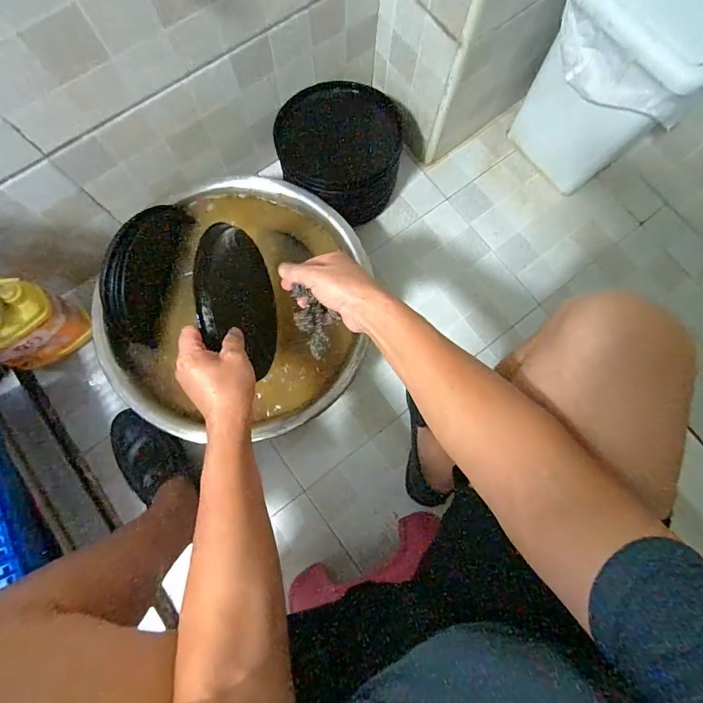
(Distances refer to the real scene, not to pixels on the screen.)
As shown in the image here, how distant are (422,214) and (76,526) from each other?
87.5cm

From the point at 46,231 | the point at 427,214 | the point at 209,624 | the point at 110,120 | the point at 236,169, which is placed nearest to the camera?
the point at 209,624

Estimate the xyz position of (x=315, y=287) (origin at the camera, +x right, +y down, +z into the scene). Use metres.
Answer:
(-0.041, -0.075, 0.465)

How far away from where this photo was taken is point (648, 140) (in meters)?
0.832

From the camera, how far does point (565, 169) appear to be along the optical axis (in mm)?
843

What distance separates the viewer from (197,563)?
380mm

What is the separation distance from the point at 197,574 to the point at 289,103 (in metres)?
0.746

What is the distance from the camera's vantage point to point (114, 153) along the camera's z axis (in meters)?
0.604

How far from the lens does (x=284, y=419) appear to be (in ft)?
2.198

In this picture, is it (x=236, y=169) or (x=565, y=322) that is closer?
(x=565, y=322)

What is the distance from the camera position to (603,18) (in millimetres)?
582

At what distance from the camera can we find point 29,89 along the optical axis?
0.476 meters

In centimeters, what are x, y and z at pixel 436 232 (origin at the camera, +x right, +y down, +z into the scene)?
(18.5, -25.7, 86.6)

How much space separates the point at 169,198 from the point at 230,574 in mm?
614

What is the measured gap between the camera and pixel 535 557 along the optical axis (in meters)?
0.319

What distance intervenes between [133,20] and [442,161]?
0.626 metres

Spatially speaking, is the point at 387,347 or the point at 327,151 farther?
the point at 327,151

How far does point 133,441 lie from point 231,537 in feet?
1.450

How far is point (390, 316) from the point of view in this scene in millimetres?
430

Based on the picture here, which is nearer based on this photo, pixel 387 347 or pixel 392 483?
pixel 387 347

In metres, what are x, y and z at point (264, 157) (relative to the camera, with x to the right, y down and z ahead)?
(-0.174, -0.393, 0.803)

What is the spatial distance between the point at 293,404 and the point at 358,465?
20.7 centimetres

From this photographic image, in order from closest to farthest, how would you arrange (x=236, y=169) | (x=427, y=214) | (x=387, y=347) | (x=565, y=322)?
(x=565, y=322) → (x=387, y=347) → (x=236, y=169) → (x=427, y=214)
